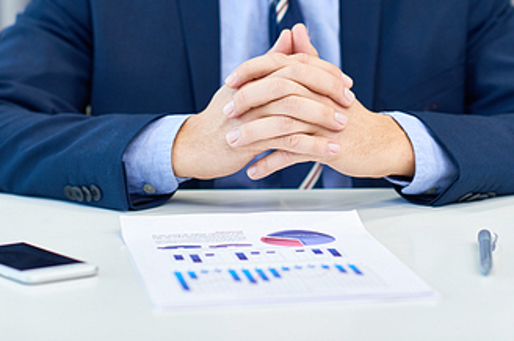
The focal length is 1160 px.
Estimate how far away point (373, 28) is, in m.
1.53
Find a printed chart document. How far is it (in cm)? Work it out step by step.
Pixel: (265, 258)
Edges: (130, 252), (434, 293)
Apparent span = √((434 − 130)² + (293 − 252)²) = 307 px
Actual span ≈ 24.9 cm
Depth = focal length × actual span ÷ apparent span = 1160 × 24.9 ÷ 307 = 94.1 cm
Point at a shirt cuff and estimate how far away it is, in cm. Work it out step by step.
Pixel: (425, 158)
Edges: (408, 114), (436, 191)
Apparent span = √((436 − 408)² + (191 − 114)²) = 82 px
Actual span ≈ 8.4 cm
Depth = focal length × actual span ÷ apparent span = 1160 × 8.4 ÷ 82 = 118.8 cm
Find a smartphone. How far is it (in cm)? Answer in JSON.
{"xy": [24, 263], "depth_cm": 93.0}
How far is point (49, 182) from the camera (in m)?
1.19
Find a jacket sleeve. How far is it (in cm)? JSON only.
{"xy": [39, 104], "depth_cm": 137.2}
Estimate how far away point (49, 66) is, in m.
1.43
